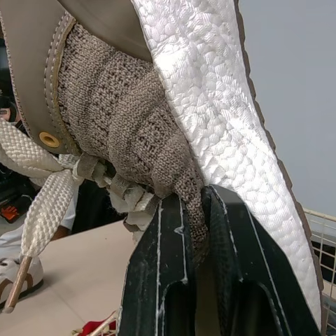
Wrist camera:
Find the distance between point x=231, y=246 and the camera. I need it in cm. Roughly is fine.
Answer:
I'd estimate 7 centimeters.
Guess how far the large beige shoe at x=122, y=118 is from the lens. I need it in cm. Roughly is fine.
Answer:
It's roughly 9 centimeters from the lens.
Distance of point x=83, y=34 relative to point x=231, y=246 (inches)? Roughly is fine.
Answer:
About 3 inches apart.
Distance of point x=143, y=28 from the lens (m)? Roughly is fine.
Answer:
Close to 0.09 meters.
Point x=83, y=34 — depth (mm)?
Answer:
It's 92 millimeters away.
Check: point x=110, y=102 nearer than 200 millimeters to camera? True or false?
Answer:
true
